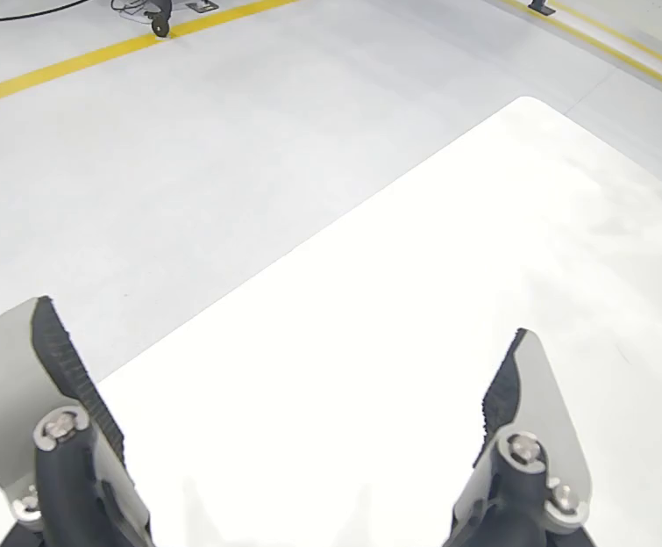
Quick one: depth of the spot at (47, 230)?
109.0 cm
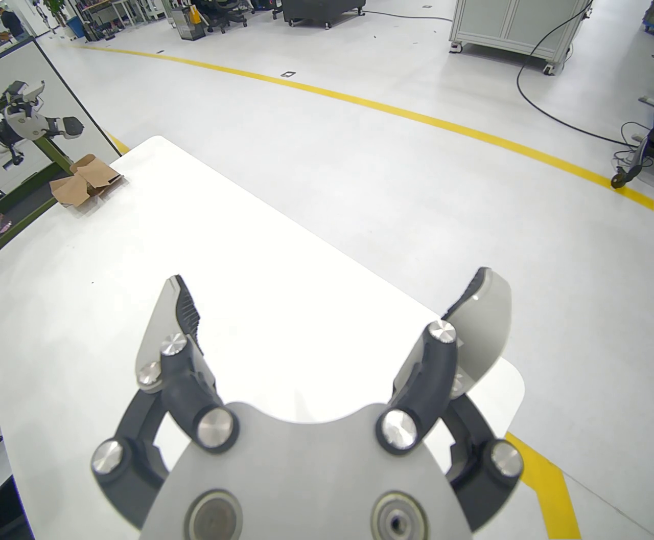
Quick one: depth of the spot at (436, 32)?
264.9 cm
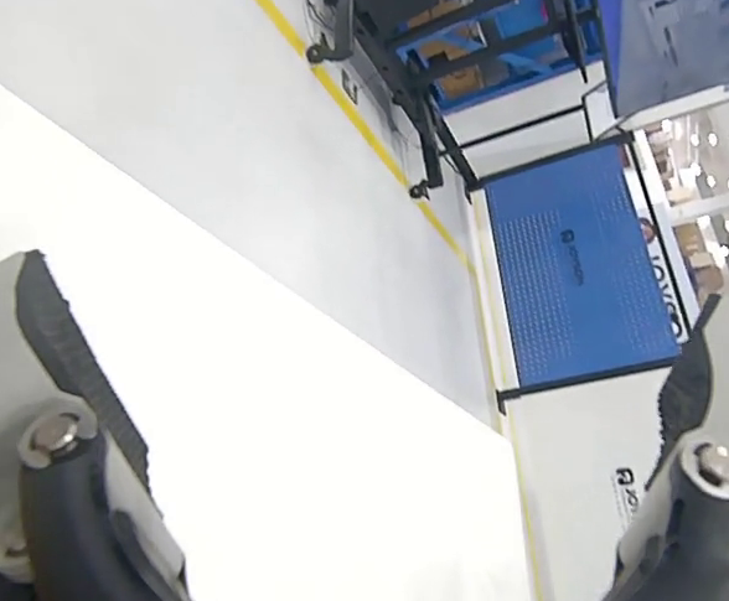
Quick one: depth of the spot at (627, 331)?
337.2 cm
